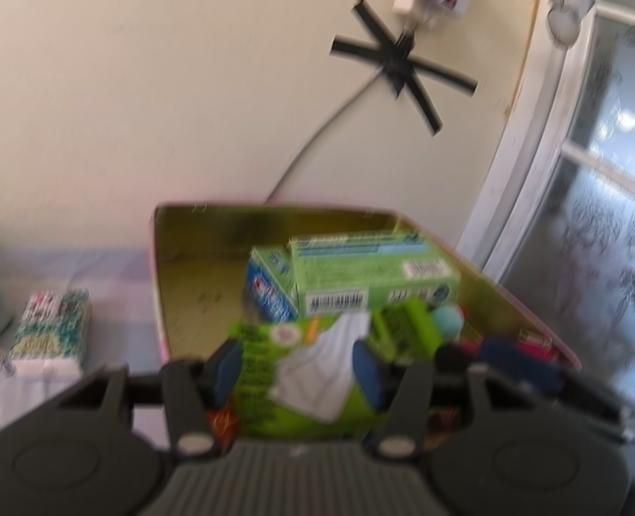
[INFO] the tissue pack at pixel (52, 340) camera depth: 16.6 cm
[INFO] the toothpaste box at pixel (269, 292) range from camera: 27.2 cm
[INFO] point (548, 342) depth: 22.0 cm
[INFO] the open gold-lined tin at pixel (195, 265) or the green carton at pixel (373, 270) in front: the green carton
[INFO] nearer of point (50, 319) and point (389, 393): point (389, 393)
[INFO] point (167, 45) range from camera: 23.8 cm
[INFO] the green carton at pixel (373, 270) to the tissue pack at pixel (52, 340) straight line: 22.6 cm
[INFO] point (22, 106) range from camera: 19.9 cm
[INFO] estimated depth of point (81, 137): 24.7 cm
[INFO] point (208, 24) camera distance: 24.2 cm
